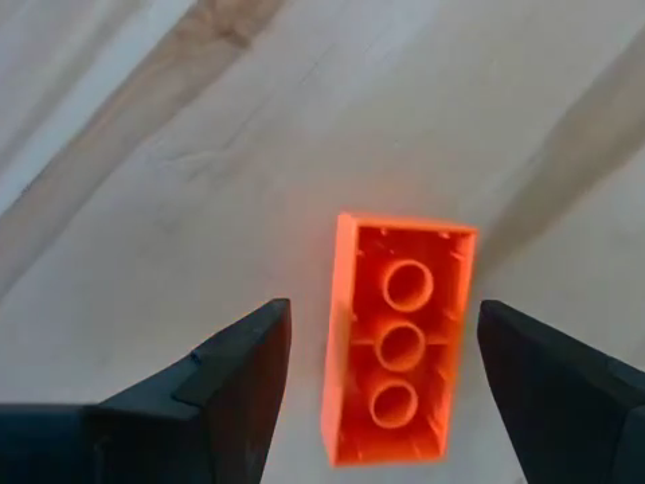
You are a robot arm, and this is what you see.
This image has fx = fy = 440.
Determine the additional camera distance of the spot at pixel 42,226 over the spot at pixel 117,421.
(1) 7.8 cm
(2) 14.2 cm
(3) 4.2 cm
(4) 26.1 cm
(1) 7.8 cm
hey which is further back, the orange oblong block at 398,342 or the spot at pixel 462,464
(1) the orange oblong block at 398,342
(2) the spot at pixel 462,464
(2) the spot at pixel 462,464
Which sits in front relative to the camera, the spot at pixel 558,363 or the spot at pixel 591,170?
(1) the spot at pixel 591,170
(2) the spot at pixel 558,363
(2) the spot at pixel 558,363
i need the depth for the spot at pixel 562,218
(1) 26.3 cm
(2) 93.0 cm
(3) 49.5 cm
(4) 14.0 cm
(4) 14.0 cm
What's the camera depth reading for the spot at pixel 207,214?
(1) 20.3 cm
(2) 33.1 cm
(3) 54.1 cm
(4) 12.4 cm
(4) 12.4 cm
